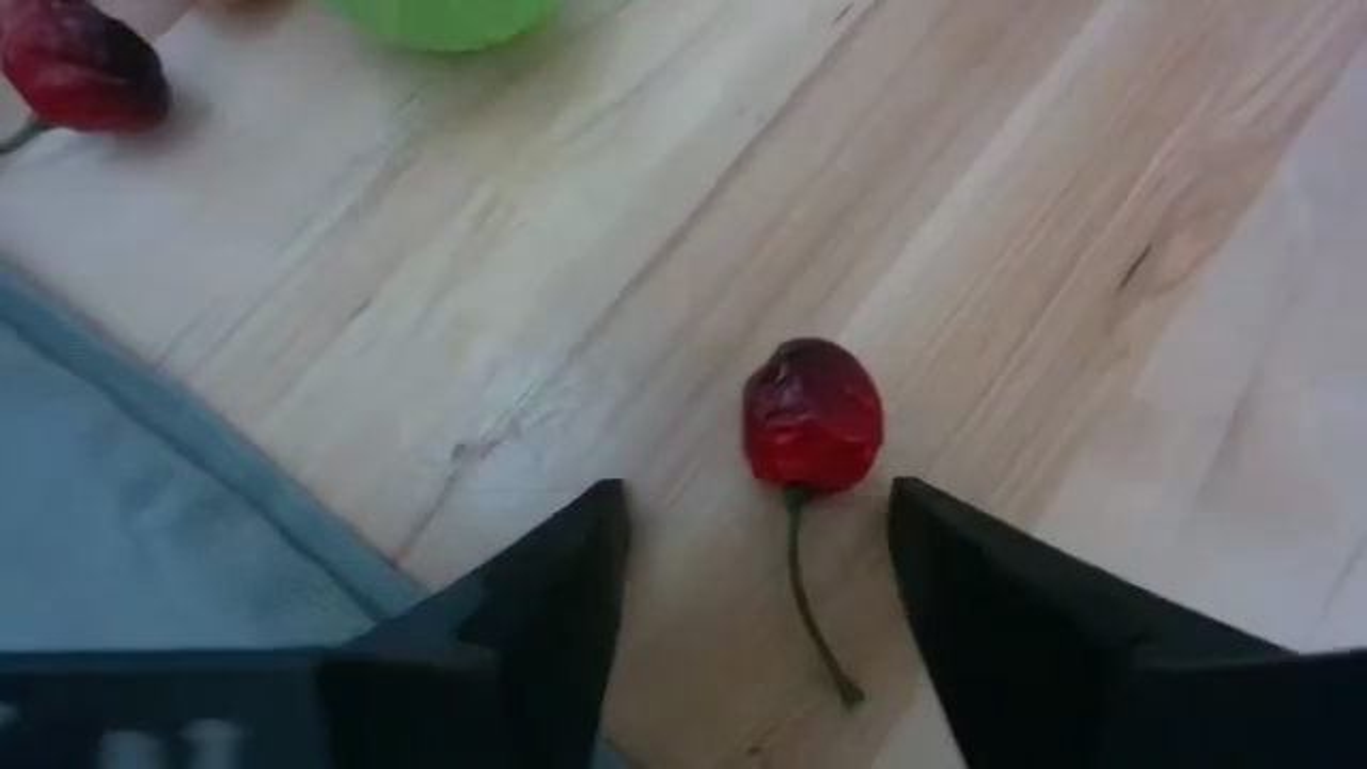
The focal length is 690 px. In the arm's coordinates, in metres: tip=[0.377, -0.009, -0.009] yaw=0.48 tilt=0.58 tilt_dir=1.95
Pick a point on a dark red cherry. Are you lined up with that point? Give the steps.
Dark red cherry: at (812, 417)
Going straight down, the gripper lands at: (752, 512)
Gap right in the picture: about 0.006 m
Gap up in the picture: about 0.012 m
Picture right, in the arm's axes = (cos(yaw), sin(yaw)) = (cos(0.48), sin(0.48)) = (0.887, 0.462)
Picture up, in the arm's axes = (-sin(yaw), cos(yaw)) = (-0.462, 0.887)
Move = gap right * picture right + gap up * picture up = 0.006 * (0.887, 0.462) + 0.012 * (-0.462, 0.887) = (0.000, 0.013) m
Goal = tip + move = (0.377, -0.009) + (0.000, 0.013) = (0.377, 0.004) m
Distance to move = sqrt(0.000^2 + 0.013^2) = 0.013 m
Lined up (within 0.02 m)? 0.013 < 0.02, so yes
